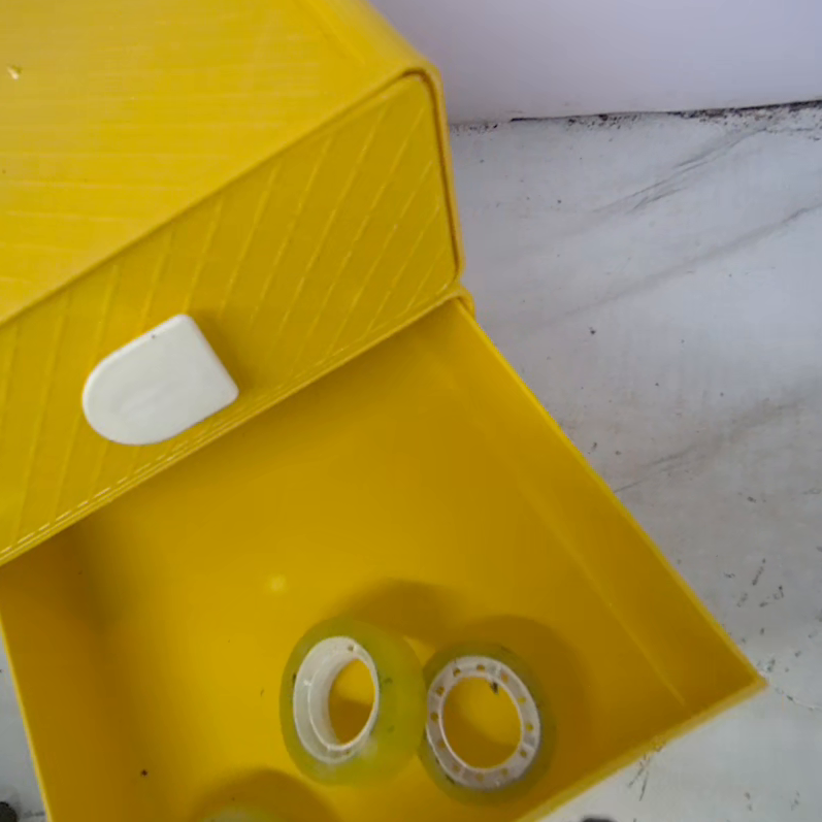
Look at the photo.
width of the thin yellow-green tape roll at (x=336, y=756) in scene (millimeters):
48
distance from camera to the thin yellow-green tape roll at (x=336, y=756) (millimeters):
215
